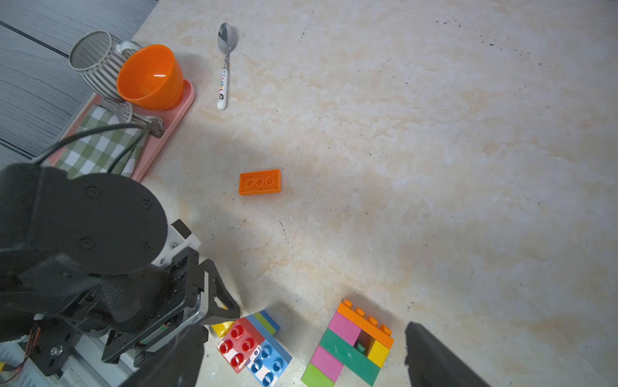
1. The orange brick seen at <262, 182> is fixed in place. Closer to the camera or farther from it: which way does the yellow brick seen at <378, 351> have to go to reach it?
Farther.
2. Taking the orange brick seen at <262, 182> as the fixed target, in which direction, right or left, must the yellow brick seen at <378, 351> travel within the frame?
Left.
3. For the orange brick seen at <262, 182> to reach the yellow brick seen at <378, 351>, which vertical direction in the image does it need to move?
Down.
